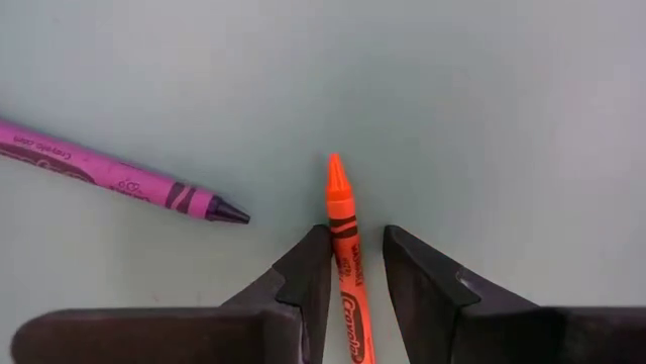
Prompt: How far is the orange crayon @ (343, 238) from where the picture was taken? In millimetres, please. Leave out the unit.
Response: 101

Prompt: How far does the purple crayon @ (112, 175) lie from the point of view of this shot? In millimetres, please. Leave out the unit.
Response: 94

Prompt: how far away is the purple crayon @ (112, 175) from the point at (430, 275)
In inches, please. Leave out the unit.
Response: 3.6

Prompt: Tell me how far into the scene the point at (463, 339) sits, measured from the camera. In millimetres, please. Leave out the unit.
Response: 56

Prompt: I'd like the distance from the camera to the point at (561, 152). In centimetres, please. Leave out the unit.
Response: 11.2

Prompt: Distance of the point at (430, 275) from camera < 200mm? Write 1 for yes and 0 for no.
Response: 1

